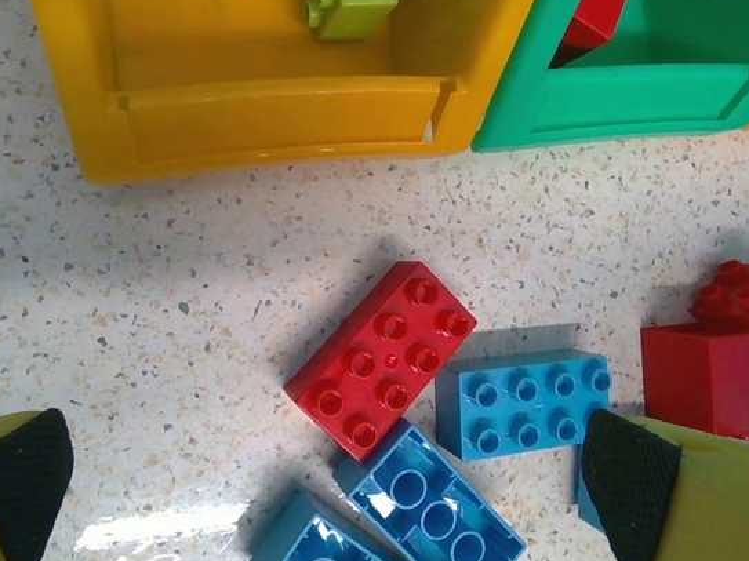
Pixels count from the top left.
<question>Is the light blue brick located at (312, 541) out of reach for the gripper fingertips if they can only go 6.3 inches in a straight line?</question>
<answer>No.</answer>
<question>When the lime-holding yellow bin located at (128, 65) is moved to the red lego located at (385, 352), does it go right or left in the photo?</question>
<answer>Right.</answer>
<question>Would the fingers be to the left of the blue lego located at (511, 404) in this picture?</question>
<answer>Yes.</answer>
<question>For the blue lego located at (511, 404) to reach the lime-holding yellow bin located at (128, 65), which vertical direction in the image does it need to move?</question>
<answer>Up.</answer>
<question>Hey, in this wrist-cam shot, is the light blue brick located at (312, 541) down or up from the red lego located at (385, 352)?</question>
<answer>Down.</answer>
